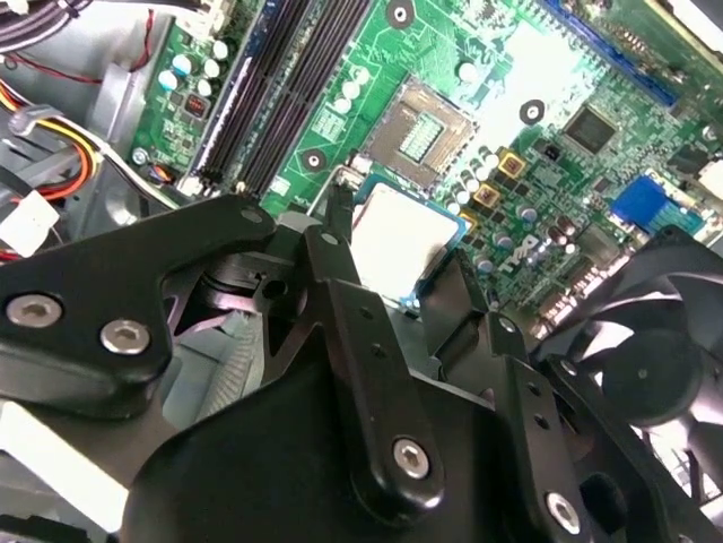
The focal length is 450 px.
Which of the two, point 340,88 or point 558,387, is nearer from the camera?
point 558,387

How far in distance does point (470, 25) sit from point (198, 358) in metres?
0.250

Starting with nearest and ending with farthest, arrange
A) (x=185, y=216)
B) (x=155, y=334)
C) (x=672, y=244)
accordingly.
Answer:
(x=155, y=334) < (x=185, y=216) < (x=672, y=244)

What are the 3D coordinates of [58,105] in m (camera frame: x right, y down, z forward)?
(-0.150, -0.081, 0.220)

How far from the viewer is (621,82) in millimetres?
201

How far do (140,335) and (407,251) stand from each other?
9.6cm

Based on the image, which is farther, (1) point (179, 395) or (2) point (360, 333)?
(1) point (179, 395)

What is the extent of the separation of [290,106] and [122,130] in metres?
0.086

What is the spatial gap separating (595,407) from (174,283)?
99mm

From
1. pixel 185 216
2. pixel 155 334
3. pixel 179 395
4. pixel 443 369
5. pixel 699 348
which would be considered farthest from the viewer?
pixel 179 395

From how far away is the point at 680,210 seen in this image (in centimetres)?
20.6

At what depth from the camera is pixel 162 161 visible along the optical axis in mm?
221

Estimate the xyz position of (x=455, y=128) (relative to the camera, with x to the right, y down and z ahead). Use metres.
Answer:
(0.045, -0.067, 0.212)

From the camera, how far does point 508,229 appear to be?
24.0 cm

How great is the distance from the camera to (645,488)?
8.7cm

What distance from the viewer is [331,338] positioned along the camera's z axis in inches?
3.22

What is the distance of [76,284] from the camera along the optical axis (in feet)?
0.226

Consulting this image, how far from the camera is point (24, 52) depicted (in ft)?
0.679

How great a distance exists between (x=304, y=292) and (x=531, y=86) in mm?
162

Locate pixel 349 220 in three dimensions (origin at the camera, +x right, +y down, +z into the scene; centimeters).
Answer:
(-0.3, -1.4, 13.0)

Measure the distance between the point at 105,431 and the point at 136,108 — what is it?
19.5cm

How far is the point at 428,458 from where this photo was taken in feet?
0.211

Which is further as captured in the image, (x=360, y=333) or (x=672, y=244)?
(x=672, y=244)
